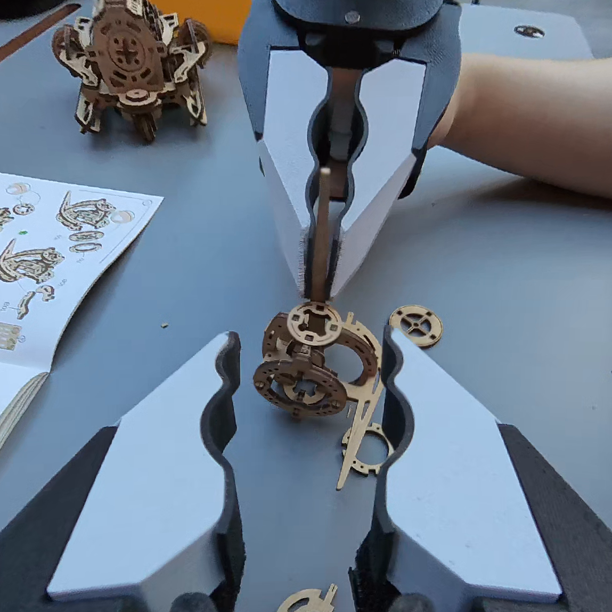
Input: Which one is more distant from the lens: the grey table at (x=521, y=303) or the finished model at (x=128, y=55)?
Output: the finished model
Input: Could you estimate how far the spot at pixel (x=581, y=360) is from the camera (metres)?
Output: 0.227 metres
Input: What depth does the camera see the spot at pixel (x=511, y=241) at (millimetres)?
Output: 295 millimetres
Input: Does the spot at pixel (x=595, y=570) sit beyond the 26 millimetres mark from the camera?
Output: yes
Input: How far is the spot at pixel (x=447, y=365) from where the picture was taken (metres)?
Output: 0.223 metres
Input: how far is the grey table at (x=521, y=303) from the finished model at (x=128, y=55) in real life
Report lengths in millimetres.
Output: 317 millimetres
